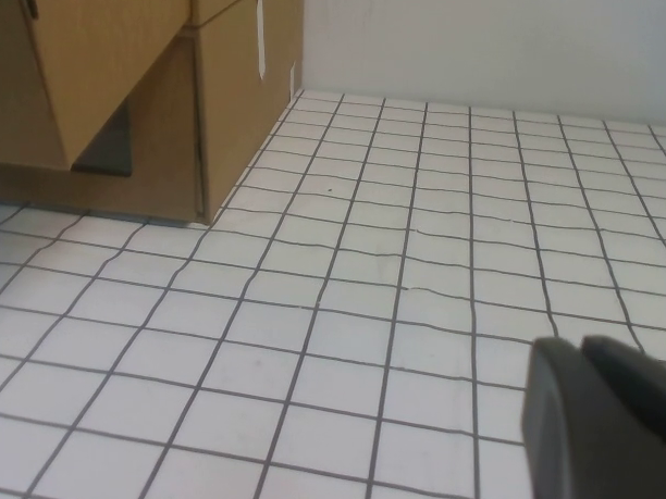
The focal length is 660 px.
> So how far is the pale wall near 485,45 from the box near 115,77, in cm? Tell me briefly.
Roughly 50.2 centimetres.
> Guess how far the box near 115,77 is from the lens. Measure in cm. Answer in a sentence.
The box near 115,77 sits about 32.0 centimetres away.
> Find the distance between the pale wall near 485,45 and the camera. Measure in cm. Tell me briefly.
About 72.0 centimetres from the camera.
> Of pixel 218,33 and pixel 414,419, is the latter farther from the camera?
No
